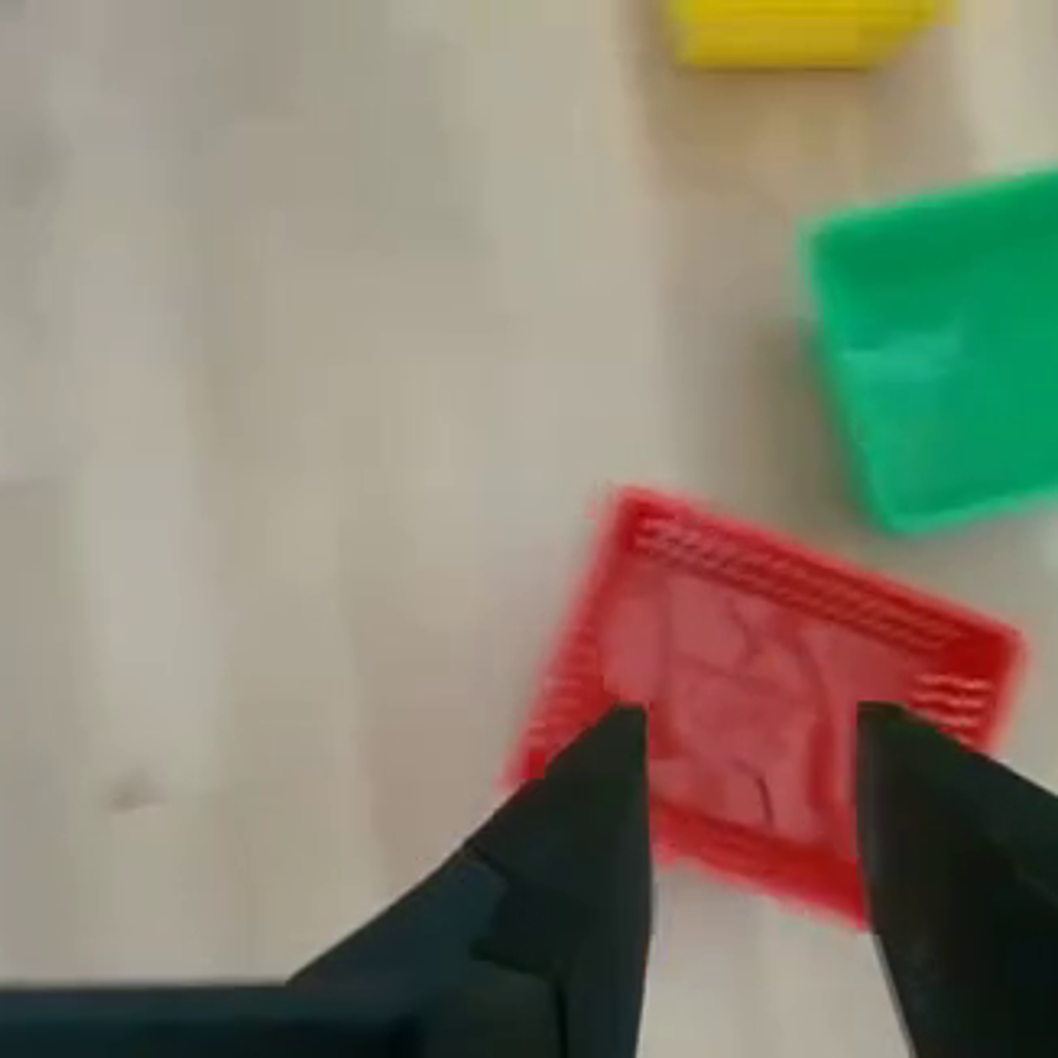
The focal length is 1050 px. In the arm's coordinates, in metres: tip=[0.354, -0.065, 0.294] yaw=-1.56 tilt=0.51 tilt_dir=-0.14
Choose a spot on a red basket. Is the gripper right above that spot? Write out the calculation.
Red basket: pixel (764, 696)
Spot straight below the gripper: (611, 740)
Gap right in the picture ≈ 0.058 m
Gap up in the picture ≈ 0.017 m
Picture right, in the arm's axes = (cos(yaw), sin(yaw)) = (cos(-1.56), sin(-1.56)) = (0.011, -1.000)
Picture up, in the arm's axes = (-sin(yaw), cos(yaw)) = (1.000, 0.011)
Move = gap right × picture right + gap up × picture up = 0.058 × (0.011, -1.000) + 0.017 × (1.000, 0.011) = (0.018, -0.058) m
Goal = tip + move = (0.354, -0.065) + (0.018, -0.058) = (0.372, -0.123) m
Length of the move = √(0.018² + (-0.058)²) = 0.061 m
Lined up (within 0.02 m)? 0.061 ≥ 0.02, so no
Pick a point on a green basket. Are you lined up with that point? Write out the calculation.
Green basket: pixel (1040, 326)
Spot straight below the gripper: (611, 740)
Gap right in the picture ≈ 0.171 m
Gap up in the picture ≈ 0.166 m
Picture right, in the arm's axes = (cos(yaw), sin(yaw)) = (cos(-1.56), sin(-1.56)) = (0.011, -1.000)
Picture up, in the arm's axes = (-sin(yaw), cos(yaw)) = (1.000, 0.011)
Move = gap right × picture right + gap up × picture up = 0.171 × (0.011, -1.000) + 0.166 × (1.000, 0.011) = (0.168, -0.169) m
Goal = tip + move = (0.354, -0.065) + (0.168, -0.169) = (0.522, -0.234) m
Length of the move = √(0.168² + (-0.169)²) = 0.238 m
Lined up (within 0.02 m)? 0.238 ≥ 0.02, so no
